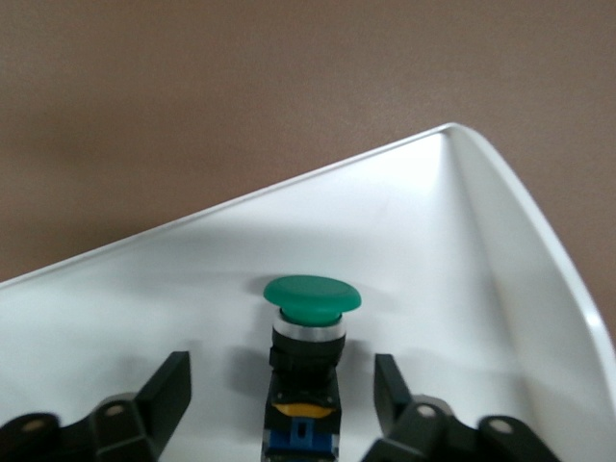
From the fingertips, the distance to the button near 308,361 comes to 0.019 metres.
